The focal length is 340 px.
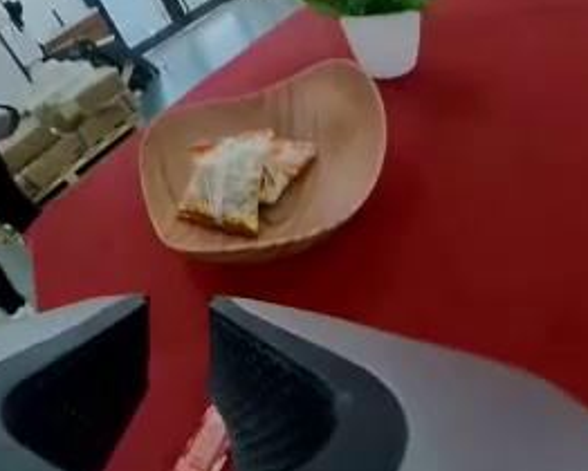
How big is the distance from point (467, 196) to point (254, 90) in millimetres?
352

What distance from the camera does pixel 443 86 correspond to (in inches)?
15.65

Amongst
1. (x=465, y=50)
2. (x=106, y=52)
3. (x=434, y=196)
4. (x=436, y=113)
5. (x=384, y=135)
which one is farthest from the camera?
(x=106, y=52)

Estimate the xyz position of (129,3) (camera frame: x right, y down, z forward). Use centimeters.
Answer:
(-154.1, -227.3, 253.8)

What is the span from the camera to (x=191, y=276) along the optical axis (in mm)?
332

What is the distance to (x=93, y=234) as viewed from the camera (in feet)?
1.31

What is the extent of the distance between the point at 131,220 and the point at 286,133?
0.22m

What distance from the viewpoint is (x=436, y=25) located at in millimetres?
480

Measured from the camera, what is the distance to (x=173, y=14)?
291.0cm

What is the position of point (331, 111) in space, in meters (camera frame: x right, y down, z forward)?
(0.043, -0.125, 0.343)

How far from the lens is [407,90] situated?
16.19 inches

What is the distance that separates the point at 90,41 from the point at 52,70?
1.516 feet

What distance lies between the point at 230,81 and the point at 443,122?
0.36 metres

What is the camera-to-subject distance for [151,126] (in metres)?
0.33

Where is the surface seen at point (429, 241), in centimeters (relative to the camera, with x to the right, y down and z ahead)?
(11.2, 0.8, 29.7)

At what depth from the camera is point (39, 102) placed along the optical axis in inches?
56.85

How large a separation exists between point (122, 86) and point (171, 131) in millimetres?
1834

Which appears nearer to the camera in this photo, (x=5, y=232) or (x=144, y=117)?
(x=5, y=232)

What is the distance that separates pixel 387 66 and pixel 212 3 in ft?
12.20

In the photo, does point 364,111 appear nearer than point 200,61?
Yes

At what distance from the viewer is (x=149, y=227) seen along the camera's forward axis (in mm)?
382

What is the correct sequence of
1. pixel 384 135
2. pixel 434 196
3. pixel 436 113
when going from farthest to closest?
1. pixel 436 113
2. pixel 434 196
3. pixel 384 135

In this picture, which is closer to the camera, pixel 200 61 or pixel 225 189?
pixel 225 189
